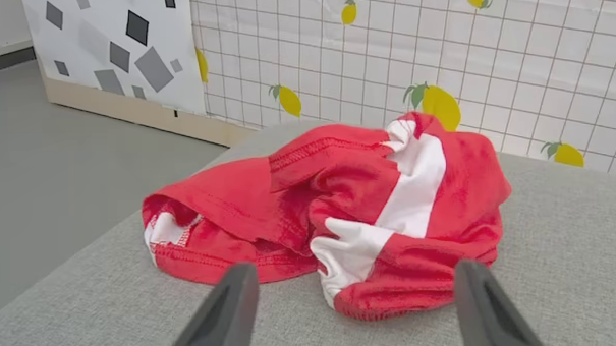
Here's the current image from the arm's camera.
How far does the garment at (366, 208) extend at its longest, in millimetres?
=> It comes to about 224 millimeters.
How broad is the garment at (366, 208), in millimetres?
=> Something like 109 millimeters.
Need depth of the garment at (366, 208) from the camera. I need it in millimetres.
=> Roughly 273 millimeters.
